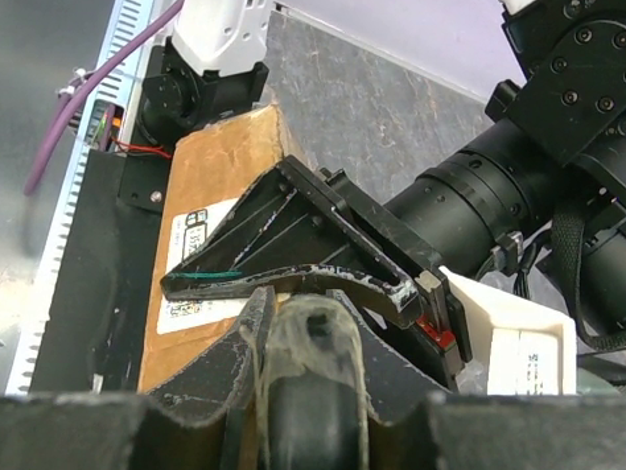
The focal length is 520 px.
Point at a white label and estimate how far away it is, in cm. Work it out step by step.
Location: (523, 357)
Opposite edges: (490, 361), (557, 361)
Apparent span = 557 - 490 = 67 px
Actual span ≈ 2.2 cm
Distance = focal length × actual span / apparent span = 520 × 2.2 / 67 = 17.1 cm
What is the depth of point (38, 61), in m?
0.507
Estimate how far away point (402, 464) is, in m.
0.045
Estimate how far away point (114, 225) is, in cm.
48.4
